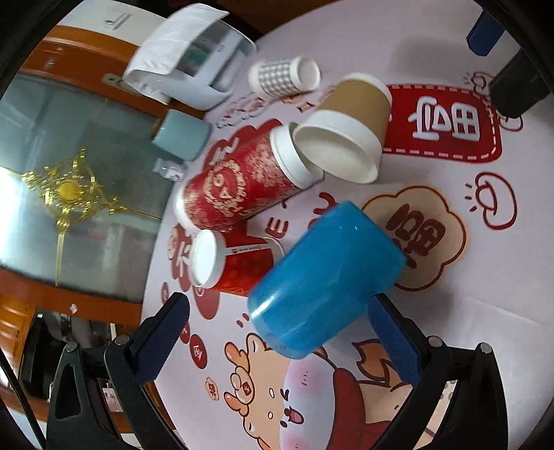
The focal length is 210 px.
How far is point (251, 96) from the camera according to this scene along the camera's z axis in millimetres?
380

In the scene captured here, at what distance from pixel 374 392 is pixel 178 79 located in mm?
642

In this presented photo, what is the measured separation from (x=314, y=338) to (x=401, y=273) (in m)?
0.079

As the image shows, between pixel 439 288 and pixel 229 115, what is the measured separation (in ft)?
1.651

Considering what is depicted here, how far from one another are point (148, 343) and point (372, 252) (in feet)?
0.388

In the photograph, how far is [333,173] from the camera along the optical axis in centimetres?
18.7

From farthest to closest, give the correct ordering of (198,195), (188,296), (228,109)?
(228,109) > (188,296) > (198,195)

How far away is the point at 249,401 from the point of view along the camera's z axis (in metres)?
0.199

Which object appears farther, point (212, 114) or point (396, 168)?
point (212, 114)

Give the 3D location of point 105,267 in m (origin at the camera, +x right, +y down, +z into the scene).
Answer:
(-0.549, 0.105, 0.520)

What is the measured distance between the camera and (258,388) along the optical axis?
0.643 ft

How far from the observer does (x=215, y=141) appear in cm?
43.7

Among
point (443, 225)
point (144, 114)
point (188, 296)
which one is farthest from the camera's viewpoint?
point (144, 114)

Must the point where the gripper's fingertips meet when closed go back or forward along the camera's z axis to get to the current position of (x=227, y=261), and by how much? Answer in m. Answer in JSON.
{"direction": "forward", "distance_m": 0.042}

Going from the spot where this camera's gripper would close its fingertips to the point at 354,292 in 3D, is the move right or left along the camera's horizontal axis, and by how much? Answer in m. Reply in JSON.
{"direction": "right", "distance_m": 0.044}

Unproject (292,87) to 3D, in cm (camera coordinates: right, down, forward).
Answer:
(2.3, -20.2, 23.9)

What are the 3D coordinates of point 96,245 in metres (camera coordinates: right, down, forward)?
(-0.558, 0.034, 0.489)

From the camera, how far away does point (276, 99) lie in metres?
0.308

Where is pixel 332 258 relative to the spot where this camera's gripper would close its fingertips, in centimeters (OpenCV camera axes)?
(3.1, -2.2, -1.8)

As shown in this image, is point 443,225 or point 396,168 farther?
point 396,168

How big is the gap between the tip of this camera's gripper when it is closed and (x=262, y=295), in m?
0.010

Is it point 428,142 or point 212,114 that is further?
point 212,114

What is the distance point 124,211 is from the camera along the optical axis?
21.15 inches

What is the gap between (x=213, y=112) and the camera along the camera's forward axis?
52.2 centimetres

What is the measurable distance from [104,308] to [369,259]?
0.770 meters

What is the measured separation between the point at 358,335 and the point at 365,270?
72mm

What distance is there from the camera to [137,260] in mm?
597
